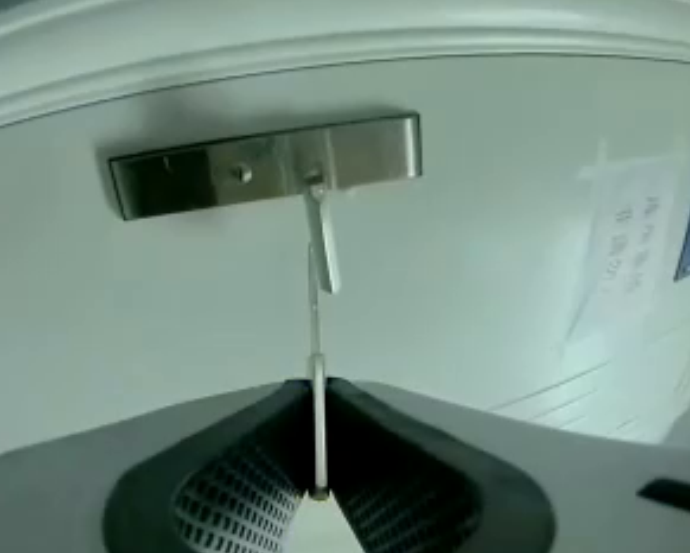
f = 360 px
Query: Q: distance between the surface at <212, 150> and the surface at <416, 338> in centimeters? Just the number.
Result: 35.9
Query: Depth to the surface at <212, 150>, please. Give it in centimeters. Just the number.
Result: 31.4
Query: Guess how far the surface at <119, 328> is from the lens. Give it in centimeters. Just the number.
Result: 40.0
